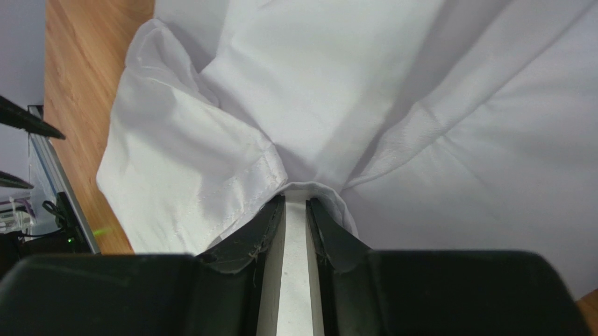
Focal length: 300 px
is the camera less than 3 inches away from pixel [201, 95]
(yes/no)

no

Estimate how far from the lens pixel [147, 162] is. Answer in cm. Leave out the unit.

20.0

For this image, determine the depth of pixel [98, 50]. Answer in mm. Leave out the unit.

333

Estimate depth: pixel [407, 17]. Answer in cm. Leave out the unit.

12.1

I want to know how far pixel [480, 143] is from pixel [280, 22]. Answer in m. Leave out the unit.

0.109

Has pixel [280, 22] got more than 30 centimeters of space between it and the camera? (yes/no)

no

